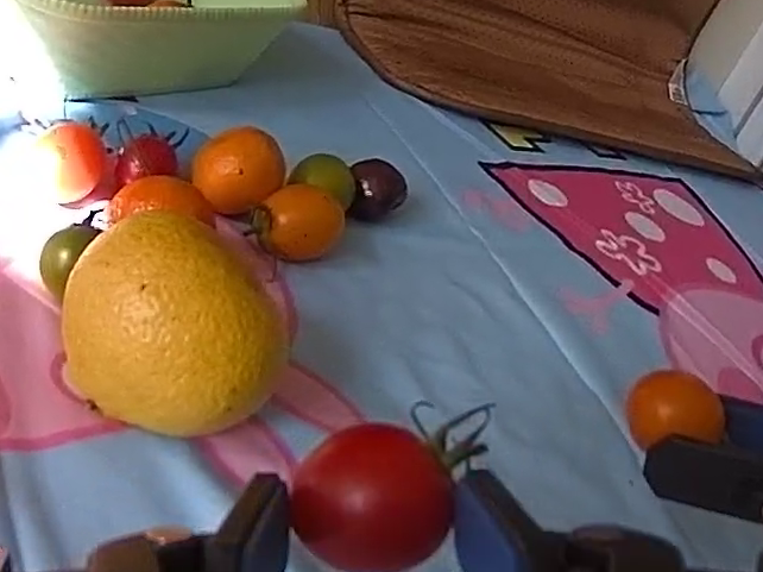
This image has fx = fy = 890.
1. The large yellow citrus wider than 10 cm?
(1) Yes
(2) No
2
2. in this photo, which way does the red tomato at pixel (x=371, y=497) have to slide to end up at the pale green basket at pixel (x=175, y=55): right or left?
(1) left
(2) right
1
3. Given the red tomato at pixel (x=371, y=497), is the large yellow citrus left or right of it in the image?
(1) right
(2) left
2
4. which way does the pale green basket at pixel (x=175, y=55) move in the image to get to the large yellow citrus, up or down?
(1) up
(2) down
2
5. Relative to the large yellow citrus, tell me if the orange tomato at pixel (x=676, y=408) is right or left in the image.
(1) right
(2) left
1
